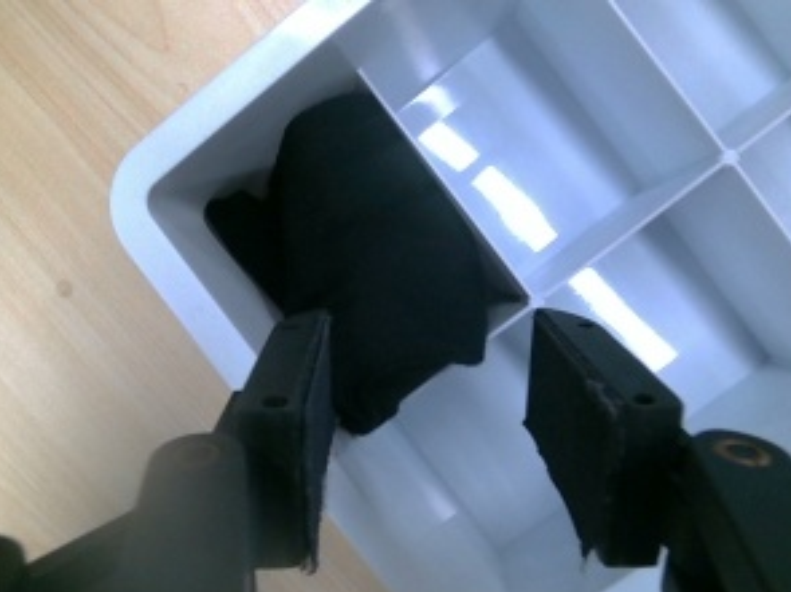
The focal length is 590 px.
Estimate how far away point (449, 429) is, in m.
0.205
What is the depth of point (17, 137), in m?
0.209
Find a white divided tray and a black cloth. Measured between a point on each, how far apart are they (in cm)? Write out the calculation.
White divided tray: pixel (687, 151), depth ≈ 15.5 cm
Black cloth: pixel (355, 247), depth ≈ 14.2 cm
Difference in the image plane ≈ 9.3 cm
Depth difference = 15.5 − 14.2 = 1.3 cm
Distance = √(difference in the image plane² + depth difference²) = √(9.3² + 1.3²) = 9.4 cm
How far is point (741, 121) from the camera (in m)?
0.176
